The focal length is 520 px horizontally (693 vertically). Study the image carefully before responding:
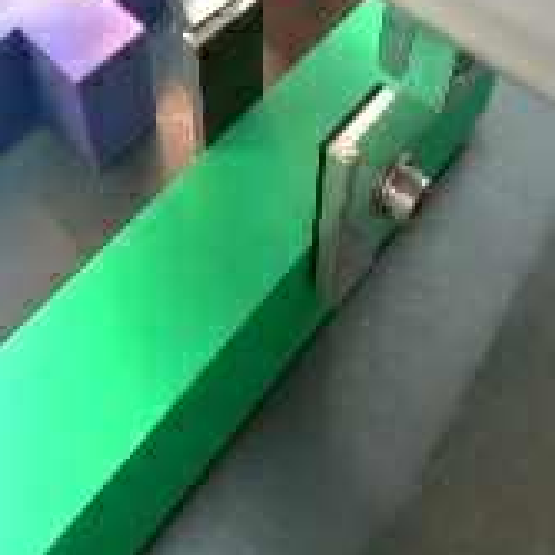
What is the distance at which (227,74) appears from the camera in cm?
15.4

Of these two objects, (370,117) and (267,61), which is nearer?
(370,117)

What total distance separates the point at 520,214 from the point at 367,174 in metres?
0.097

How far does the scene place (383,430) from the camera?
153mm

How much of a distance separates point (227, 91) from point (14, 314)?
0.284 ft

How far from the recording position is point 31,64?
0.187 m

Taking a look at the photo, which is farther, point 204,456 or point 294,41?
point 294,41

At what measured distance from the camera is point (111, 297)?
13.3 cm

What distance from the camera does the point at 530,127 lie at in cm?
21.3

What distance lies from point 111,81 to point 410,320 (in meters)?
0.118

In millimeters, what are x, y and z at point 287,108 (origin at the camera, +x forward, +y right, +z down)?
(167, 3, -40)

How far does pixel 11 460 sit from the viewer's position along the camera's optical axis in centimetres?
11.2

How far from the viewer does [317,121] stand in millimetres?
164

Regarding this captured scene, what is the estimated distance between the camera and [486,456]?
129 mm

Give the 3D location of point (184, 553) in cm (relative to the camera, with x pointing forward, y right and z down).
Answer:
(13.4, -2.5, 5.5)

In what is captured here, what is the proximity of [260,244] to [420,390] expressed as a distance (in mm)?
61

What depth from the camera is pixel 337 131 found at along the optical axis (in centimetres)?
12.4

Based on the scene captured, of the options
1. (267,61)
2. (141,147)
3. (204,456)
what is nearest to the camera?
(204,456)

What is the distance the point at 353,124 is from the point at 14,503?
0.328ft

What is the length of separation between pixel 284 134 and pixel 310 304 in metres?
0.040

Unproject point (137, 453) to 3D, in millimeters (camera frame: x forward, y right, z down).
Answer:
(117, -32, 31)

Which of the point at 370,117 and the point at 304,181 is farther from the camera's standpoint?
the point at 304,181

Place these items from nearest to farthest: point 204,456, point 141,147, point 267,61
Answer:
point 204,456
point 141,147
point 267,61
